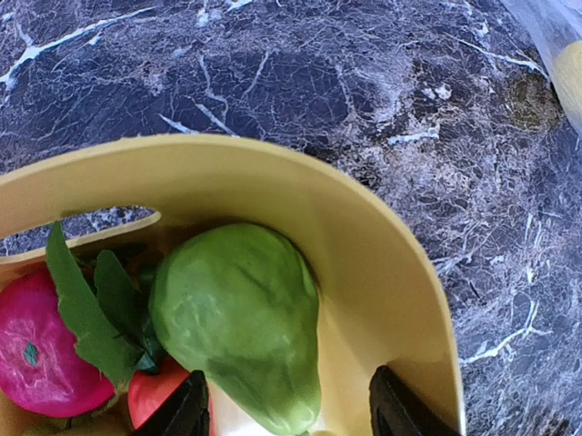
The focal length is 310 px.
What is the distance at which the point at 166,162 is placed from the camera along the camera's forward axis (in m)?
0.064

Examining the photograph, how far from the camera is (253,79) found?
0.176 metres

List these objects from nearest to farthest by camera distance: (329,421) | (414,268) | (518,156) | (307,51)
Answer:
(414,268) → (329,421) → (307,51) → (518,156)

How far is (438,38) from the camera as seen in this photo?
20.0 cm

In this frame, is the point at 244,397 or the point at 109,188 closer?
the point at 109,188

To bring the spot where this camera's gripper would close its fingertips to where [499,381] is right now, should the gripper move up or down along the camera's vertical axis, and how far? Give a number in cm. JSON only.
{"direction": "down", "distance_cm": 8.2}

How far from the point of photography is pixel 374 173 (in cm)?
18.4

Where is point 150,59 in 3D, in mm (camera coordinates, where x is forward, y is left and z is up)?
(168, 84, 101)

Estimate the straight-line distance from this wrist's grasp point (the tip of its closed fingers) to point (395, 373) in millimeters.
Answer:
34

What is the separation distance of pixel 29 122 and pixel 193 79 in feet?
0.389

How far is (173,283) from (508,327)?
0.809ft

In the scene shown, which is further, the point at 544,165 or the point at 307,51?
the point at 544,165

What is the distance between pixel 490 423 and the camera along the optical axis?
18.9 centimetres

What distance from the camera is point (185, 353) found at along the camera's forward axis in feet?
0.319

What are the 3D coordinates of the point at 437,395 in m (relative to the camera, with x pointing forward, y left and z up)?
(0.063, -0.039, -0.044)

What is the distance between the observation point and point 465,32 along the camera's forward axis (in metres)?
0.205

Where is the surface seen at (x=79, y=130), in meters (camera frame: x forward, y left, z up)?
(0.160, 0.126, 0.055)

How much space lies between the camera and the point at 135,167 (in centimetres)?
6.4

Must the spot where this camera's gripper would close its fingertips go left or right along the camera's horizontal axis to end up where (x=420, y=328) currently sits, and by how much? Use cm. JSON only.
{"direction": "right", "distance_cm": 3.0}

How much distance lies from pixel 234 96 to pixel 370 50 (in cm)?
10.1

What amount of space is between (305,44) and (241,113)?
0.066m

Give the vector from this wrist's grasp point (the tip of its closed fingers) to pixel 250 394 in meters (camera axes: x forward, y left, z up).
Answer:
(0.003, 0.014, -0.006)

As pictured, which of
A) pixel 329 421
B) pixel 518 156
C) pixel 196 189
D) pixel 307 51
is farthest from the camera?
pixel 518 156

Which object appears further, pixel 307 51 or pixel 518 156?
pixel 518 156

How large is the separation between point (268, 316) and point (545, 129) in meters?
0.300

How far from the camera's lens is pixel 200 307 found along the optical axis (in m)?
0.097

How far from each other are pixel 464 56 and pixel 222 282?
0.821ft
